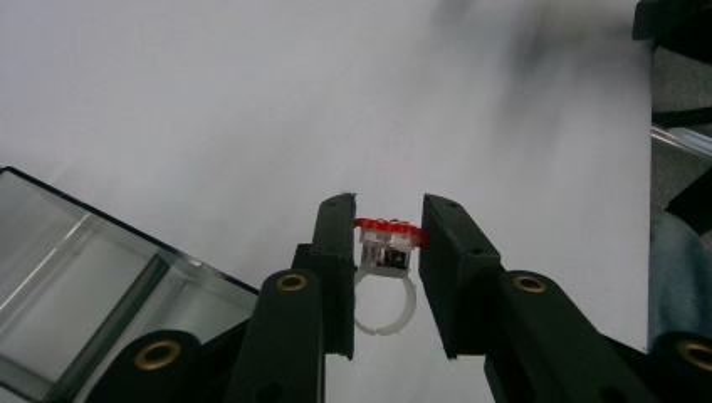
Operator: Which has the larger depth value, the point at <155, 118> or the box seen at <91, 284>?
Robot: the point at <155, 118>
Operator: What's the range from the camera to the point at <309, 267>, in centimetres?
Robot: 8 centimetres
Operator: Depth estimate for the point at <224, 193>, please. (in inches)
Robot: 8 inches
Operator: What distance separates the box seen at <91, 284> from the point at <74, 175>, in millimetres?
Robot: 63 millimetres
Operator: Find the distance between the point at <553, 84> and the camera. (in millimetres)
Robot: 264 millimetres
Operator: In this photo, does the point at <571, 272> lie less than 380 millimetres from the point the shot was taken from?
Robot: yes
